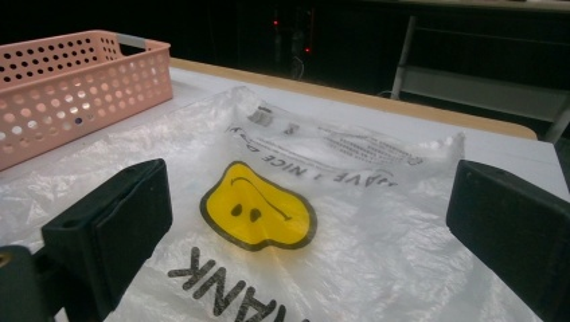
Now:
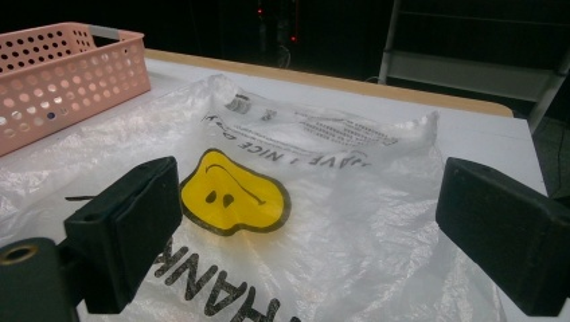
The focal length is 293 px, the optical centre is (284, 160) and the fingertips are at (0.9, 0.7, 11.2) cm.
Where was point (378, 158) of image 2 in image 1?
[404, 177]
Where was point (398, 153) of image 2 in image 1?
[424, 174]
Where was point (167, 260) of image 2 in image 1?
[194, 274]
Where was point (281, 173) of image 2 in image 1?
[306, 189]
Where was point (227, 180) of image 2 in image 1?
[253, 194]
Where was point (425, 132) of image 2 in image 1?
[451, 153]
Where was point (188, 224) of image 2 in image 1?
[215, 237]
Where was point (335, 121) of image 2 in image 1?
[359, 138]
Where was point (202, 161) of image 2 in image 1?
[227, 173]
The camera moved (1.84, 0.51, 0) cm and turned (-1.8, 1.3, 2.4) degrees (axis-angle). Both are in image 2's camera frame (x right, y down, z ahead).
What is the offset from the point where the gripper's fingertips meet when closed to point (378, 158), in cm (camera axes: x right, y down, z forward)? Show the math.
Same point in image 1: (404, 177)
Lens distortion: small
Without the rotation = (404, 177) rotated by (1.8, -1.3, -2.4) degrees = (397, 163)
Parallax in x = 397 - 378 = 19 px
Pixels from centre = 397 - 284 = 113 px
Depth = (focal length * move right - pixels from centre * move ahead) / parallax = (293 * 1.84 - 113 * 0) / 19 = (539.12 - 0) / 19 = 539.12 / 19 = 28.4 cm
Right of the camera = (x - centre x) * depth / focal length = (378 - 284) * 28.4 / 293 = 9.1 cm
Down from the camera = (y - centre y) * depth / focal length = (158 - 160) * 28.4 / 293 = -0.2 cm
Offset = (right, down, depth) - fingertips = (9.1, -0.2, 28.4) - (0.9, 0.7, 11.2) = (8.2, -0.9, 17.2) cm
Would closing now pinch that exact spot? no
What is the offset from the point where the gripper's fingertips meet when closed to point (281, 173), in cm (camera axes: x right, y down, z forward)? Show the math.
Same point in image 1: (306, 189)
Lens distortion: small
Without the rotation = (306, 189) rotated by (1.8, -1.3, -2.4) degrees = (300, 179)
Parallax in x = 300 - 281 = 19 px
Pixels from centre = 300 - 284 = 16 px
Depth = (focal length * move right - pixels from centre * move ahead) / parallax = (293 * 1.84 - 16 * 0) / 19 = (539.12 - 0) / 19 = 539.12 / 19 = 28.4 cm
Right of the camera = (x - centre x) * depth / focal length = (281 - 284) * 28.4 / 293 = -0.3 cm
Down from the camera = (y - centre y) * depth / focal length = (173 - 160) * 28.4 / 293 = 1.3 cm
Offset = (right, down, depth) - fingertips = (-0.3, 1.3, 28.4) - (0.9, 0.7, 11.2) = (-1.2, 0.6, 17.2) cm
Would closing now pinch that exact spot? no
